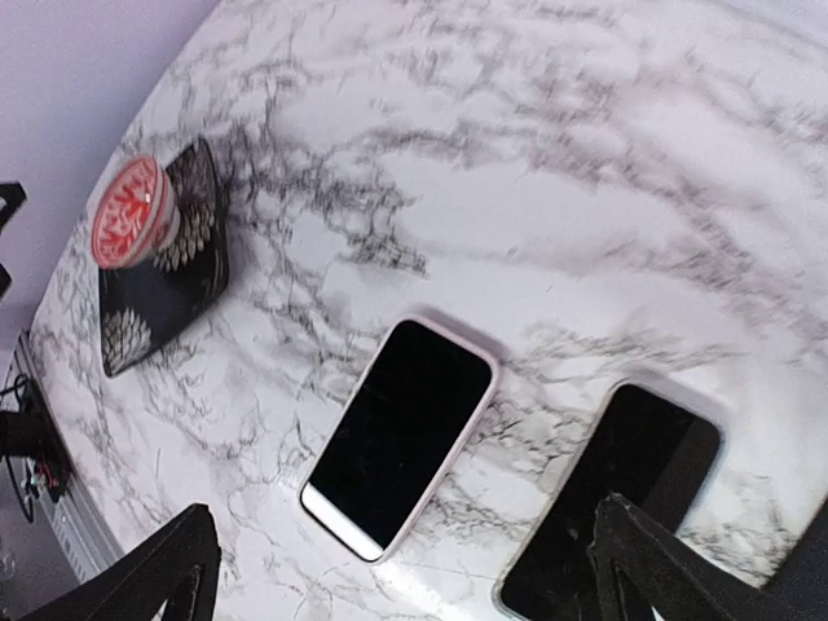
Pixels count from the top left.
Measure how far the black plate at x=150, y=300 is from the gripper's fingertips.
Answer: 39cm
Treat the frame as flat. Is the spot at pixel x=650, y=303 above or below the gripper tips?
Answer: above
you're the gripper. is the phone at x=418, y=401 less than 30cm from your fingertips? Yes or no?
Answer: yes
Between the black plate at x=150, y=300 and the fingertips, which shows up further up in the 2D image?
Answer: the black plate at x=150, y=300
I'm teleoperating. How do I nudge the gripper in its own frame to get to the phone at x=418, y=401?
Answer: 1cm right, 7cm down, 15cm forward
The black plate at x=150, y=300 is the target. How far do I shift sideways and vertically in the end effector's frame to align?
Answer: 25cm left, 8cm down
